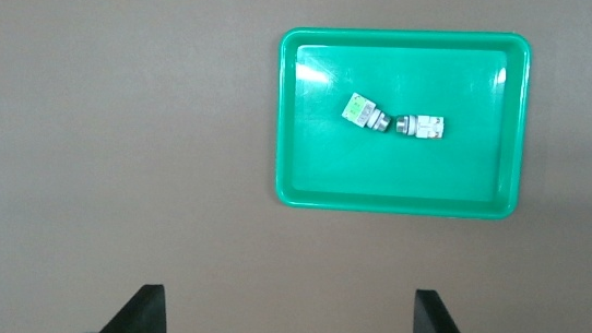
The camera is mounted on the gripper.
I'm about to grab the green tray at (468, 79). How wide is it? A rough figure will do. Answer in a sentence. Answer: Edge to edge, the green tray at (468, 79) spans 13 inches.
